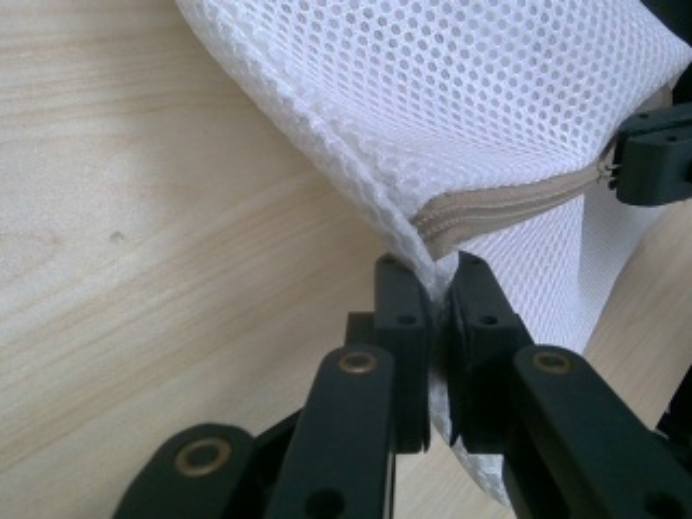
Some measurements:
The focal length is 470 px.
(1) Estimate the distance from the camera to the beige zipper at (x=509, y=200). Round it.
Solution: 13 centimeters.
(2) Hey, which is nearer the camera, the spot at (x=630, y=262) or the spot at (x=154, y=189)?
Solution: The spot at (x=154, y=189).
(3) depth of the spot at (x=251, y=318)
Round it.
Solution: 16 centimeters.
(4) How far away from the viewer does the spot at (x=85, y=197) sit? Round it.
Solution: 14 centimeters.
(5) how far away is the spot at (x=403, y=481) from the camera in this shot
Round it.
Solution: 19 centimeters.
